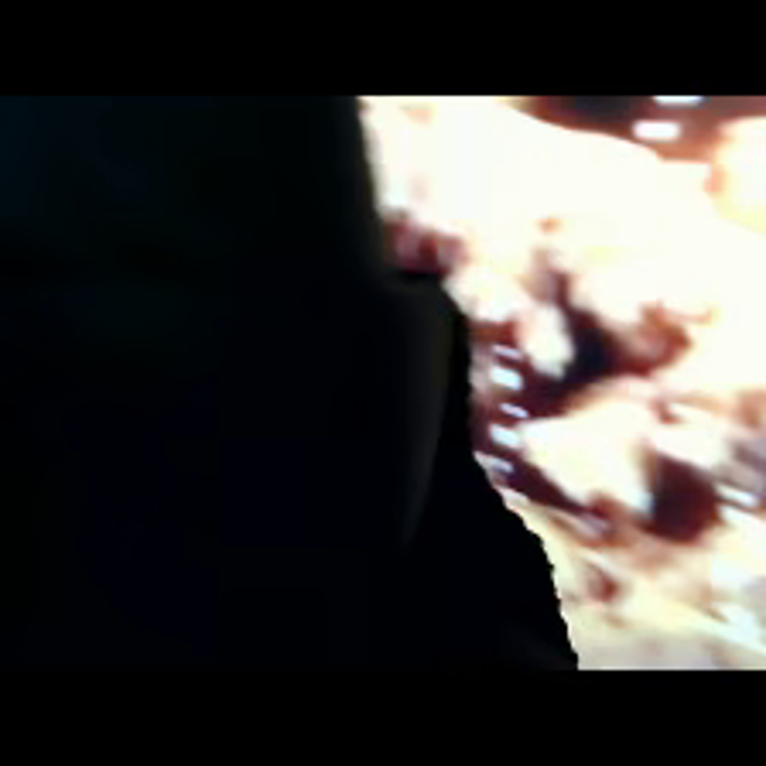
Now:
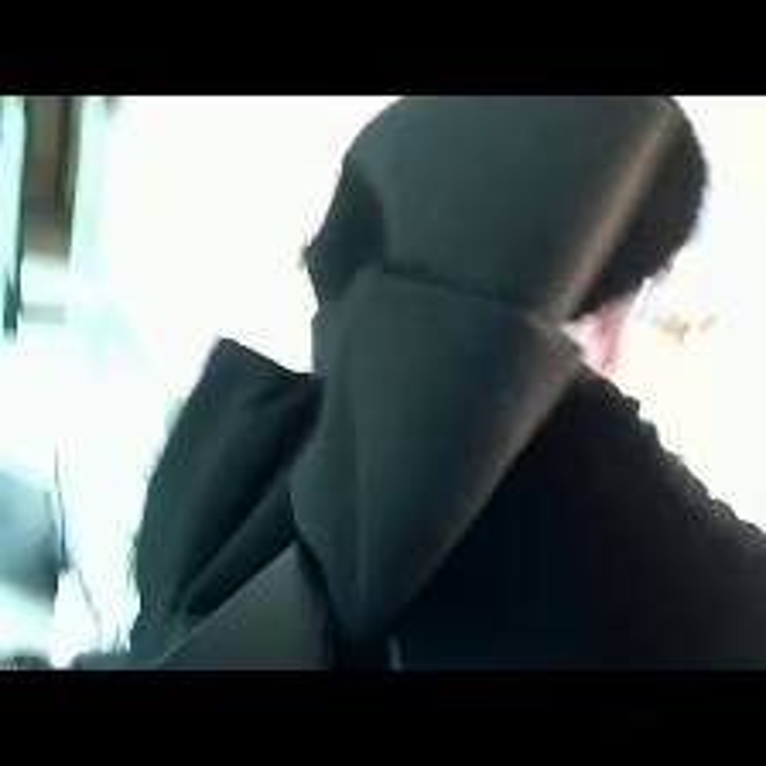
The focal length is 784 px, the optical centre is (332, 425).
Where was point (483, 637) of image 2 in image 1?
on the gripper
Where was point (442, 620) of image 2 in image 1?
on the gripper
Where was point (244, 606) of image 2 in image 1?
on the gripper
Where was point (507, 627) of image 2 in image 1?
on the gripper
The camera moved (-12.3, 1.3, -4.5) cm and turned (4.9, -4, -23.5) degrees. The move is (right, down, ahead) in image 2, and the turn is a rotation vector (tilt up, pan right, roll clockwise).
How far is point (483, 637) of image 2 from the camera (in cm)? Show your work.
Match in image 1: it moves with the camera, so can't triangulate
Estimated depth ≈ 11.0 cm
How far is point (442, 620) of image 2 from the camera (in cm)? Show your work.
Match in image 1: it moves with the camera, so can't triangulate
Estimated depth ≈ 11.5 cm
